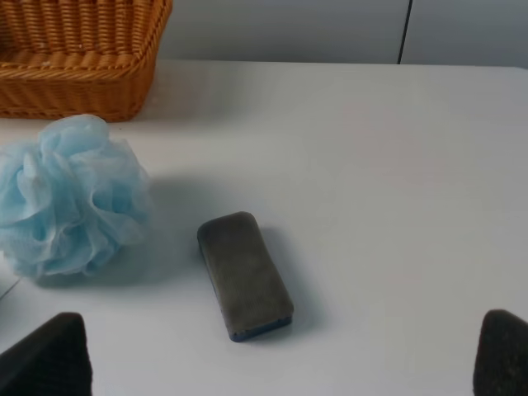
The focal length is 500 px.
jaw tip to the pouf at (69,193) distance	29.3 centimetres
